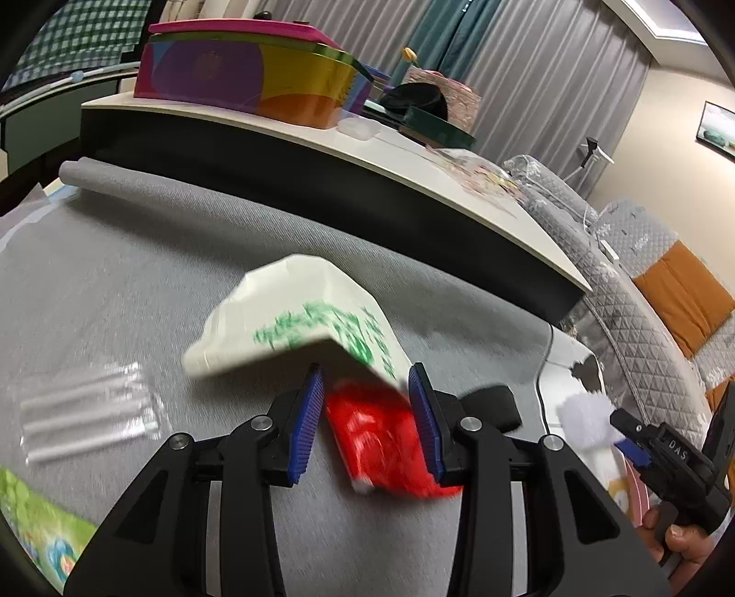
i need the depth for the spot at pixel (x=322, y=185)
about 18.7 centimeters

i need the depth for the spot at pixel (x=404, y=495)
about 12.3 centimeters

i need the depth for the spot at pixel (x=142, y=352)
about 11.9 centimeters

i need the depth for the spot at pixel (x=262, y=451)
about 6.7 centimeters

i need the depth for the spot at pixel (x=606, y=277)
about 64.5 centimeters

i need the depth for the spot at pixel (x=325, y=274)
about 15.0 centimeters

